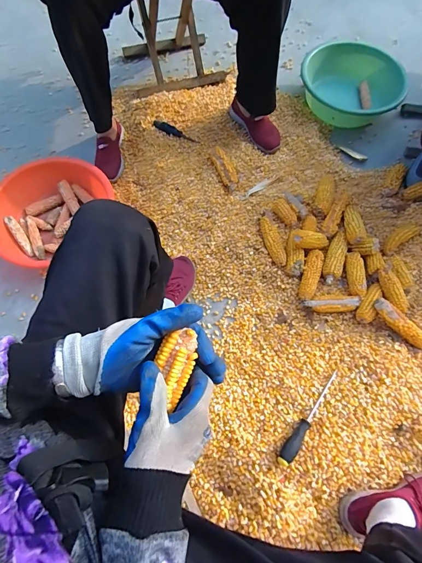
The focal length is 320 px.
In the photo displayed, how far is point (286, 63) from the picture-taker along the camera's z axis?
4.018 ft

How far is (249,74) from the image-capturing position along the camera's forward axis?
0.922m

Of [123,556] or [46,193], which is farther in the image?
[46,193]

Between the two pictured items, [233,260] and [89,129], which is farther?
[89,129]

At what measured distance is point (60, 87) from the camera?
1.180 m

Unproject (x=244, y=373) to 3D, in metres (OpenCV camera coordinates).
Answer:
(0.083, 0.230, 0.803)

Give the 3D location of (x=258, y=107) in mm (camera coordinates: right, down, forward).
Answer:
(146, -537, 988)

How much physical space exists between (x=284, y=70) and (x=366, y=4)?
53.7cm

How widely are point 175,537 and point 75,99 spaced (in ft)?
4.337

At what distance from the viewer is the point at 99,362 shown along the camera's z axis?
1.039 ft

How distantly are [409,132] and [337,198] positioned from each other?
16.64 inches

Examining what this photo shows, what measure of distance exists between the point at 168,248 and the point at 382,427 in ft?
2.287

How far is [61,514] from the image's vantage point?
250mm

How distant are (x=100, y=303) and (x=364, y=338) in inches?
27.21

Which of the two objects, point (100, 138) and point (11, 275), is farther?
point (100, 138)

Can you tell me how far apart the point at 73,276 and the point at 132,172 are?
2.285ft

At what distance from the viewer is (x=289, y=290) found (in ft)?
2.857

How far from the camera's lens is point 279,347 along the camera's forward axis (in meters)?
0.820

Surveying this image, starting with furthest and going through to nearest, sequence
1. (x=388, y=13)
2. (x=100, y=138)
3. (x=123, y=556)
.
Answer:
(x=388, y=13) → (x=100, y=138) → (x=123, y=556)

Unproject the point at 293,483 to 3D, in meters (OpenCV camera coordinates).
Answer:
(0.176, 0.430, 0.680)

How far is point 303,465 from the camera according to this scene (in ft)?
2.236

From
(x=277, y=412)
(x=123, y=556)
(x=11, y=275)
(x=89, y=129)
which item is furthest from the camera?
(x=89, y=129)

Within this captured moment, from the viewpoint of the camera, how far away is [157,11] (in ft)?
3.213
